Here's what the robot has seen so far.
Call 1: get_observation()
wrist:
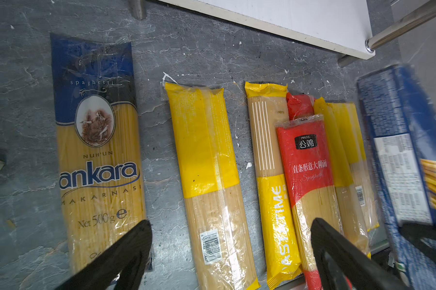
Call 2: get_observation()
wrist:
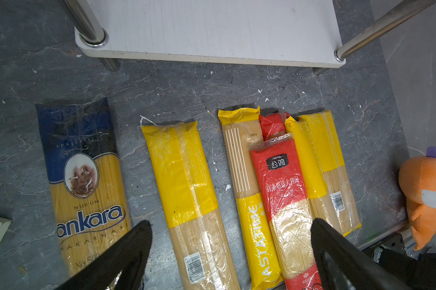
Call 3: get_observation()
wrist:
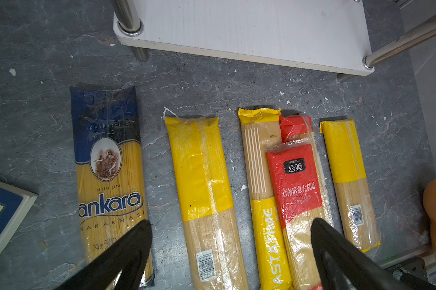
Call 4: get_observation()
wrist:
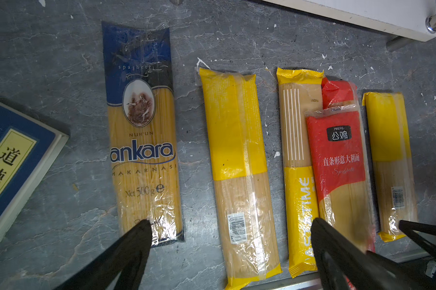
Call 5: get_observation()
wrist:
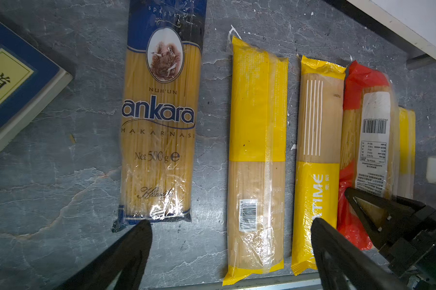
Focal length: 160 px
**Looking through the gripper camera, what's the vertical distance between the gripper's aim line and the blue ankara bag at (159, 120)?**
2.6 cm up

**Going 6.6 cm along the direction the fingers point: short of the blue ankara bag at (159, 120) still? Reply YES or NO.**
YES

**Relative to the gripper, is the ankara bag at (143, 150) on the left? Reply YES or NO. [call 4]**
YES

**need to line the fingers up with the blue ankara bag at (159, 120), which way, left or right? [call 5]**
left

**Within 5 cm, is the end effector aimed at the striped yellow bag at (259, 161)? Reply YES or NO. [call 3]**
NO

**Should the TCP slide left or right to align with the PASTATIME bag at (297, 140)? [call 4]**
right

